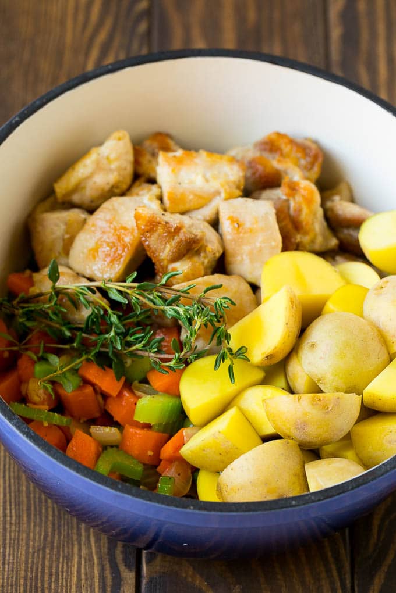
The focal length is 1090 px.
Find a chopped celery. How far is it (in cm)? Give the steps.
Location: (39, 414)
Opposite edges: (9, 406), (70, 423)
Apparent span = √((70 − 9)² + (423 − 406)²) = 63 px
Physical span ≈ 3.1 cm
Depth = focal length × physical span / apparent span = 1090 × 3.1 / 63 = 53.6 cm
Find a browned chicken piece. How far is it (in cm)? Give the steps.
Location: (112, 239)
Opposite edges: (85, 275), (147, 195)
Apparent span = √((147 − 85)² + (275 − 195)²) = 101 px
Physical span ≈ 5.3 cm
Depth = focal length × physical span / apparent span = 1090 × 5.3 / 101 = 57.2 cm
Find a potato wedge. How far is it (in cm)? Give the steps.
Location: (313, 417)
Opposite edges: (267, 417), (357, 415)
Apparent span = √((357 − 267)² + (417 − 415)²) = 90 px
Physical span ≈ 4.0 cm
Depth = focal length × physical span / apparent span = 1090 × 4.0 / 90 = 48.4 cm
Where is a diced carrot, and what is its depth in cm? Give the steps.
Location: (143, 444)
Opposite edges: (122, 436), (159, 450)
Apparent span = √((159 − 122)² + (450 − 436)²) = 40 px
Physical span ≈ 2.0 cm
Depth = focal length × physical span / apparent span = 1090 × 2.0 / 40 = 54.5 cm
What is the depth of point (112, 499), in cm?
46.5
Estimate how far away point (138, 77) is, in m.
0.605
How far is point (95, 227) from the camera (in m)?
0.570
